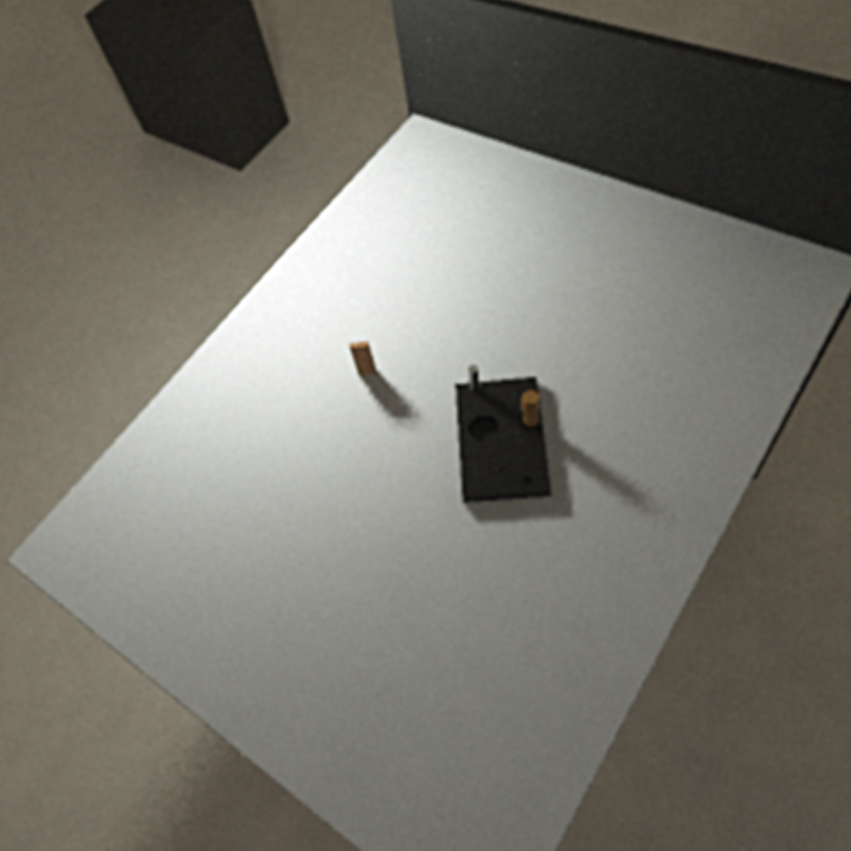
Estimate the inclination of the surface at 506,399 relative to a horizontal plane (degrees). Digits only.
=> 0
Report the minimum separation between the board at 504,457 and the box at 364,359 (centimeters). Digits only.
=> 13
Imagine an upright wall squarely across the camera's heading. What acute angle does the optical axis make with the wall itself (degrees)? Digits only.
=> 31
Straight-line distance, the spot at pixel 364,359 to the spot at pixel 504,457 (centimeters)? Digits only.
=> 27
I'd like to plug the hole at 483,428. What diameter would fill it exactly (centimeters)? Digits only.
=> 4
